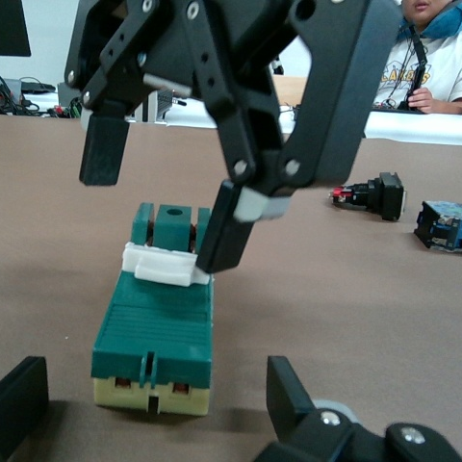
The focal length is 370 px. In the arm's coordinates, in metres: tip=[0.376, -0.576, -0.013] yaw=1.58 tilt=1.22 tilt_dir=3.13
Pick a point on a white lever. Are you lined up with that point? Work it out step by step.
White lever: pixel (159, 269)
Going straight down, the gripper lands at: (157, 376)
Offset right in the picture ~ -0.002 m
Offset up in the picture ~ 0.013 m
Picture right, in the arm's axes = (cos(yaw), sin(yaw)) = (cos(1.58), sin(1.58)) = (-0.009, 1.000)
Picture up, in the arm's axes = (-sin(yaw), cos(yaw)) = (-1.000, -0.009)
Move = offset right * picture right + offset up * picture up = -0.002 * (-0.009, 1.000) + 0.013 * (-1.000, -0.009) = (-0.013, -0.002) m
Target = tip + move = (0.376, -0.576) + (-0.013, -0.002) = (0.363, -0.578) m
Distance to move = sqrt((-0.013)**2 + (-0.002)**2) = 0.013 m
Lined up (within 0.02 m)? 0.013 < 0.02, so yes
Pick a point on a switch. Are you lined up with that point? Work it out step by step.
Switch: pixel (155, 337)
Going straight down, the gripper lands at: (157, 376)
Offset right in the picture ~ -0.001 m
Offset up in the picture ~ -0.012 m (measured parallel to the ground, though from here the point appears above the landing spot)
Picture right, in the arm's axes = (cos(yaw), sin(yaw)) = (cos(1.58), sin(1.58)) = (-0.009, 1.000)
Picture up, in the arm's axes = (-sin(yaw), cos(yaw)) = (-1.000, -0.009)
Move = offset right * picture right + offset up * picture up = -0.001 * (-0.009, 1.000) + (-0.012) * (-1.000, -0.009) = (0.012, -0.001) m
Target = tip + move = (0.376, -0.576) + (0.012, -0.001) = (0.388, -0.577) m
Distance to move = sqrt(0.012**2 + (-0.001)**2) = 0.012 m
Lined up (within 0.02 m)? 0.012 < 0.02, so yes
